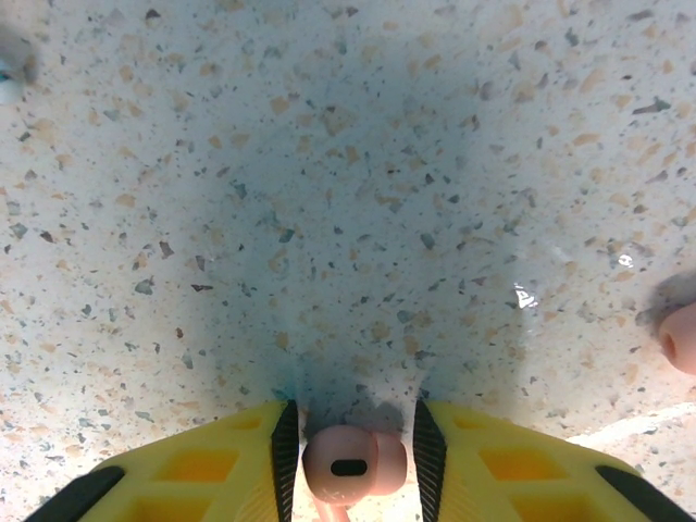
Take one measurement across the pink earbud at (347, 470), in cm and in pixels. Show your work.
True size ≈ 2.1 cm
Opposite edges: (309, 484), (404, 451)
Apparent size = √((404 − 309)² + (484 − 451)²) = 101 px
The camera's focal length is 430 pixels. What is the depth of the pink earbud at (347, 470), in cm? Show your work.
Distance from the camera = focal length × true size / apparent size = 430 × 2.1 / 101 = 8.9 cm
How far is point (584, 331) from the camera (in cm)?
8.2
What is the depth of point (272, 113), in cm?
7.3
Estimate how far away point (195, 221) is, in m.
0.080
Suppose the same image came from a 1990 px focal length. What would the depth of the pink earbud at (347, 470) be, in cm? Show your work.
Distance from the camera = focal length × true size / apparent size = 1990 × 2.1 / 101 = 41.4 cm
